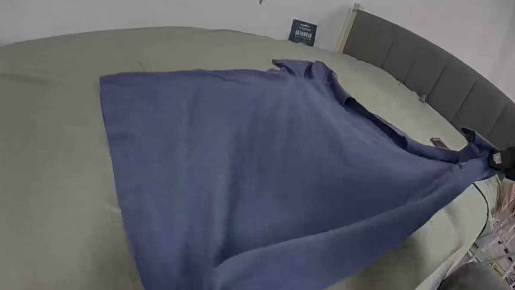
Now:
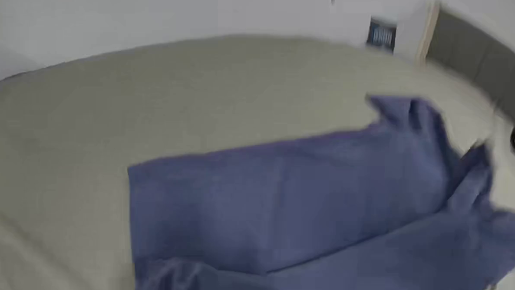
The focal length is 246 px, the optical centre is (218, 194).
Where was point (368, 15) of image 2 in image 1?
[291, 18]
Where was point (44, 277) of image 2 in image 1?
[35, 127]
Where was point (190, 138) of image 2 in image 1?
[140, 69]
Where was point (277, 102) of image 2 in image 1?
[203, 58]
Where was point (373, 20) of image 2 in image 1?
[295, 22]
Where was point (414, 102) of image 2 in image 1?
[311, 64]
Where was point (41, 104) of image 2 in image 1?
[19, 59]
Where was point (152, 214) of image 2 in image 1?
[115, 96]
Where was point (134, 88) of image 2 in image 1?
[97, 49]
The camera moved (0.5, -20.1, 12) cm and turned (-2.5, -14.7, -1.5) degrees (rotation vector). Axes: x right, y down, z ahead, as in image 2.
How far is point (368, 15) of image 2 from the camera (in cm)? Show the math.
Match in image 1: (291, 18)
Lens distortion: too large to triangulate
Depth ≈ 74.7 cm
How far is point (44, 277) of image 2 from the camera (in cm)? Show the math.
Match in image 1: (35, 127)
Lens distortion: too large to triangulate
Depth ≈ 20.8 cm
